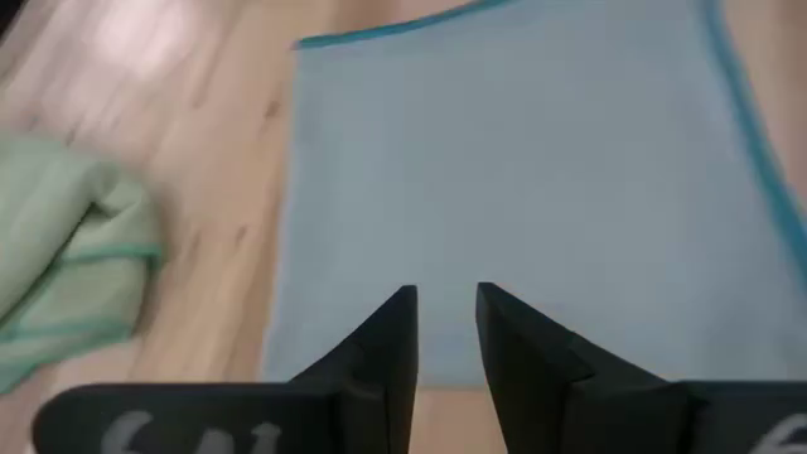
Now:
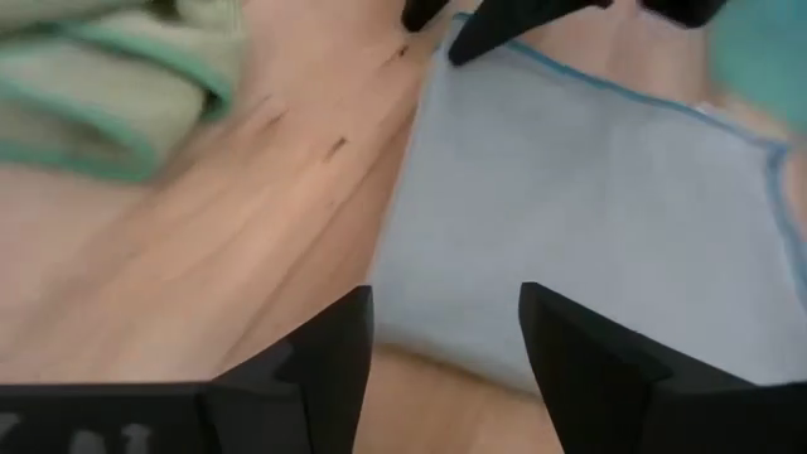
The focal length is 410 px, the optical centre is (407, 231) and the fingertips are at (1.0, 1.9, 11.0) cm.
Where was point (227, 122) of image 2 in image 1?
[169, 262]
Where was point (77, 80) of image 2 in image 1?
[71, 296]
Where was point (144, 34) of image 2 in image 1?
[87, 243]
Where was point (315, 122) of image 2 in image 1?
[222, 225]
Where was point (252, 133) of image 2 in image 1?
[185, 258]
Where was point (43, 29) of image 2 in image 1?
[52, 268]
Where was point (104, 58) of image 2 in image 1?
[80, 270]
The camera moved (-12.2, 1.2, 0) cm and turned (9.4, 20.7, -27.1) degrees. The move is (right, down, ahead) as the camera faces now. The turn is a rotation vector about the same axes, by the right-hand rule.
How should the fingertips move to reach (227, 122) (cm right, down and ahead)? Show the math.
In image 1: (169, 262)
Lens distortion: small
Without the rotation = (169, 262) rotated by (-9.4, -20.7, 27.1) degrees = (-91, 154)
Parallax in x = -91 - 227 = -318 px
Pixels from centre = -91 - 407 = -498 px
Depth = (focal length * move right - pixels from centre * move ahead) / parallax = (410 * (-12.2) - (-498) * 0) / (-318) = (-5002 - 0) / (-318) = -5002 / (-318) = 15.7 cm
Right of the camera = (x - centre x) * depth / focal length = (227 - 407) * 15.7 / 410 = -6.9 cm
Down from the camera = (y - centre y) * depth / focal length = (122 - 231) * 15.7 / 410 = -4.2 cm
From the fingertips = (right, down, depth) - fingertips = (-6.9, -4.2, 15.7) - (1.0, 1.9, 11.0) = (-7.9, -6.1, 4.7) cm
Would the fingertips close on that exact spot? no
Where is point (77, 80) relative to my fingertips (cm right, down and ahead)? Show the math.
In image 1: (71, 296)
Lens distortion: small
Without the rotation = (71, 296) rotated by (-9.4, -20.7, 27.1) degrees = (-312, 118)
Parallax in x = -312 - 77 = -389 px
Pixels from centre = -312 - 407 = -719 px
Depth = (focal length * move right - pixels from centre * move ahead) / parallax = (410 * (-12.2) - (-719) * 0) / (-389) = (-5002 - 0) / (-389) = -5002 / (-389) = 12.9 cm
Right of the camera = (x - centre x) * depth / focal length = (77 - 407) * 12.9 / 410 = -10.4 cm
Down from the camera = (y - centre y) * depth / focal length = (80 - 231) * 12.9 / 410 = -4.8 cm
From the fingertips = (right, down, depth) - fingertips = (-10.4, -4.8, 12.9) - (1.0, 1.9, 11.0) = (-11.4, -6.7, 1.9) cm
Would the fingertips close on that exact spot? no
